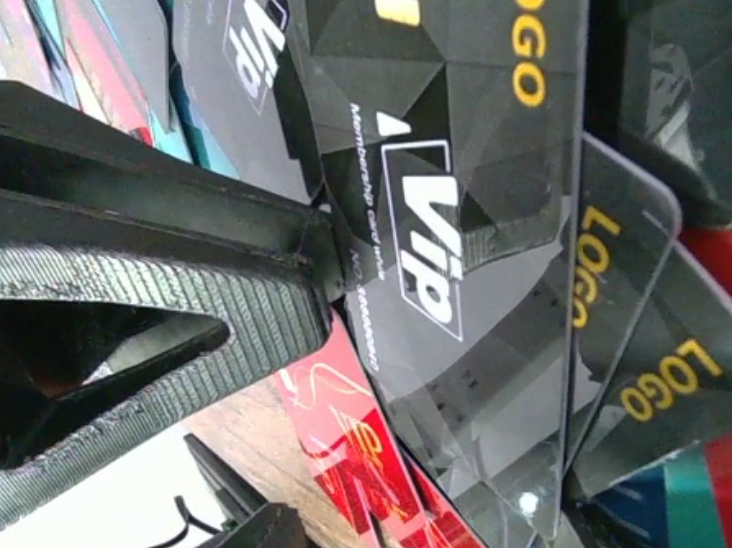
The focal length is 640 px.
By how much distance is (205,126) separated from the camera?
0.168 m

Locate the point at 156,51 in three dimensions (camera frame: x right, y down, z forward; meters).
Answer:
(-0.054, -0.057, 0.173)

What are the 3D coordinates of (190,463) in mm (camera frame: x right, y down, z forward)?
(-217, 238, 805)

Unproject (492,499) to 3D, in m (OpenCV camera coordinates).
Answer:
(0.021, 0.038, 0.105)

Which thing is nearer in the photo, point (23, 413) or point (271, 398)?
point (23, 413)

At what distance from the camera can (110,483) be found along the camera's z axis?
2.507 feet

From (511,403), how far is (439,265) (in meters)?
0.021

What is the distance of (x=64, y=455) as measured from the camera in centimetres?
11.6

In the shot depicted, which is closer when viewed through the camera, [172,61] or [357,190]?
[357,190]

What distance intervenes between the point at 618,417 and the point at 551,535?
0.034 meters

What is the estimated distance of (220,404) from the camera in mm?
379

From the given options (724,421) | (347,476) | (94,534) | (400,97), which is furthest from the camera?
(94,534)

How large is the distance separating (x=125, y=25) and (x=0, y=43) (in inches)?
19.59

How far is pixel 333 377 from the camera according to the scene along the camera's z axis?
0.158 m

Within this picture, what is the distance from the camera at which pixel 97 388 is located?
122mm

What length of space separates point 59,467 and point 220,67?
0.082 metres

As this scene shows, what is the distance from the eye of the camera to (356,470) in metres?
0.177

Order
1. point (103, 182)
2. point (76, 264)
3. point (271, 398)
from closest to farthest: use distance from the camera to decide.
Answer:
point (76, 264) → point (103, 182) → point (271, 398)

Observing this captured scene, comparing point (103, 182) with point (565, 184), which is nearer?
point (565, 184)

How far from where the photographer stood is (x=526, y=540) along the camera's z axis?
0.334 ft

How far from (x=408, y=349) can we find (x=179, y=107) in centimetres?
11.2

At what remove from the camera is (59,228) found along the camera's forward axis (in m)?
0.099
